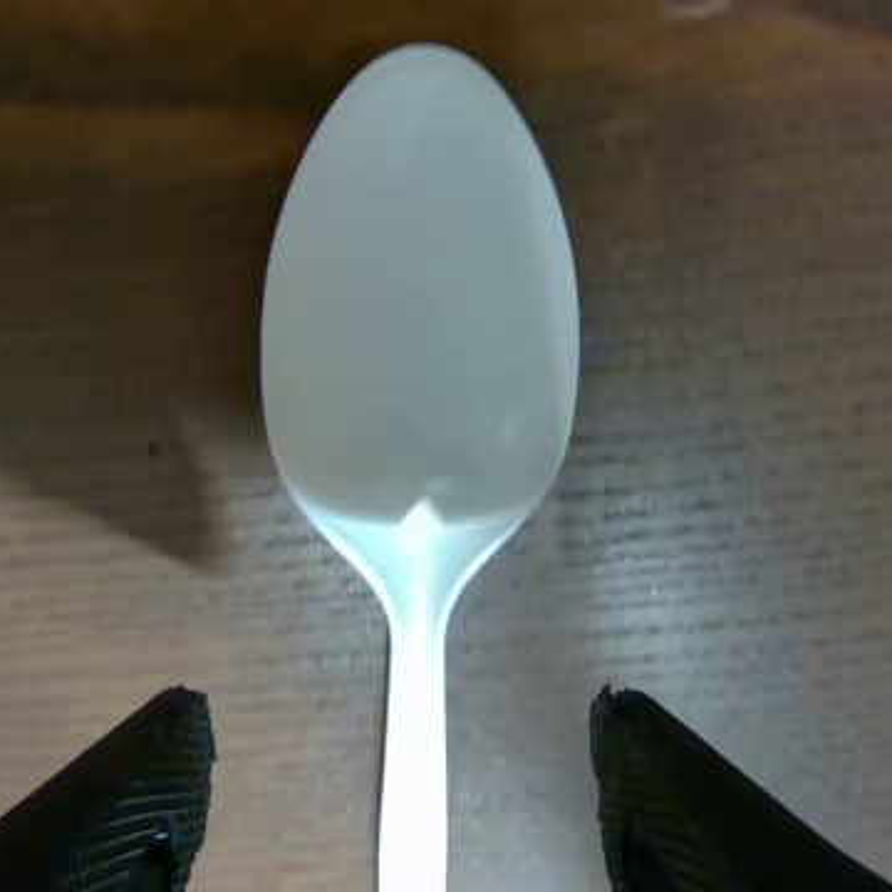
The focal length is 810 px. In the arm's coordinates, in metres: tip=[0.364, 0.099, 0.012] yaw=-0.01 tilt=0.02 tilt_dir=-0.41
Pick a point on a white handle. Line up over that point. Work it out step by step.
White handle: at (412, 856)
Where the gripper would land: (382, 627)
Offset right in the picture ~ 0.006 m
Offset up in the picture ~ -0.056 m
Picture right, in the arm's axes = (cos(yaw), sin(yaw)) = (cos(-0.01), sin(-0.01)) = (1.000, -0.010)
Picture up, in the arm's axes = (-sin(yaw), cos(yaw)) = (0.010, 1.000)
Move = offset right * picture right + offset up * picture up = 0.006 * (1.000, -0.010) + (-0.056) * (0.010, 1.000) = (0.005, -0.056) m
Goal = tip + move = (0.364, 0.099) + (0.005, -0.056) = (0.369, 0.043) m
Length of the move = sqrt(0.005**2 + (-0.056)**2) = 0.056 m
Already lined up (within 0.02 m)? 0.056 >= 0.02, so no
